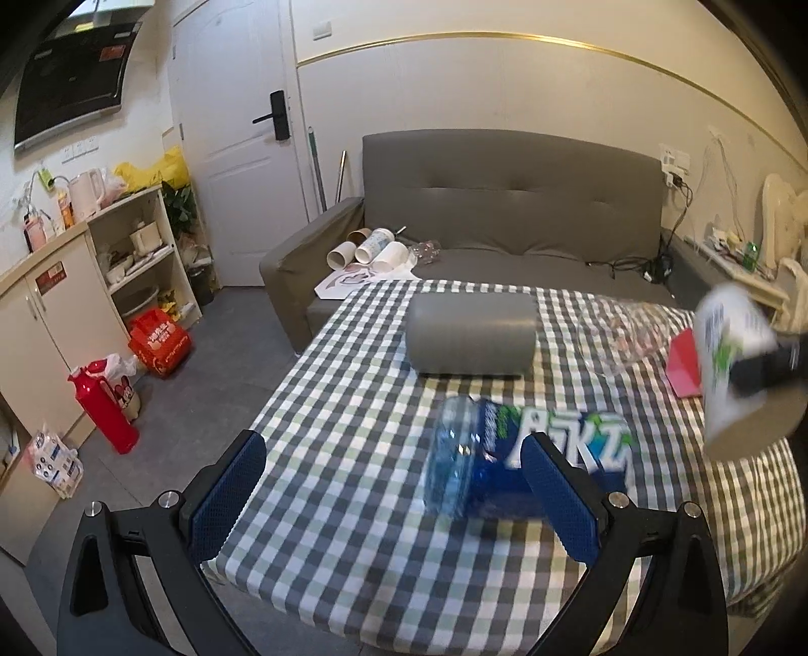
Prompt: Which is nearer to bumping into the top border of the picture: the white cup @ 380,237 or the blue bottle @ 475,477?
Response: the white cup

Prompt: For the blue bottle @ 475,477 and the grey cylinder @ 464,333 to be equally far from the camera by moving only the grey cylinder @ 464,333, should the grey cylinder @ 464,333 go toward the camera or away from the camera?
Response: toward the camera

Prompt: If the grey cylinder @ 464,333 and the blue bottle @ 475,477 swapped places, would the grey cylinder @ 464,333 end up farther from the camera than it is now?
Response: no

